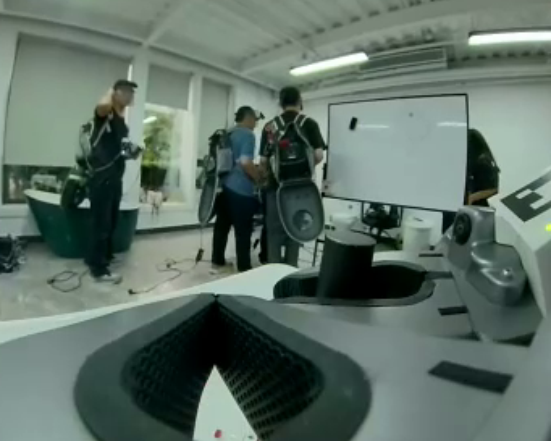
Does the point at <398, 138> lie beyond 4 ft of the camera? Answer in JSON.
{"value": true}
need distance the point at <151, 139> to the point at <144, 28>
(Unit: feet) Answer in JSON.
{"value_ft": 5.1}
Taking the point at <144, 28> as the closer one, how much farther is the point at <151, 139> in feet? Answer in JSON.
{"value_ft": 2.7}
what is distance of the point at <378, 142> to the camera
(Unit: feet) Answer in JSON.
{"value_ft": 6.7}
Give me the depth of the point at <2, 165>. (Unit: feet) Answer in JSON.
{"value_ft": 5.2}
How far from the camera would you say the point at <420, 117> is in feet? Answer in JSON.
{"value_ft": 5.9}
What's the distance from my viewpoint to the point at <380, 131> in feet? Answer in JSON.
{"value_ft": 6.6}
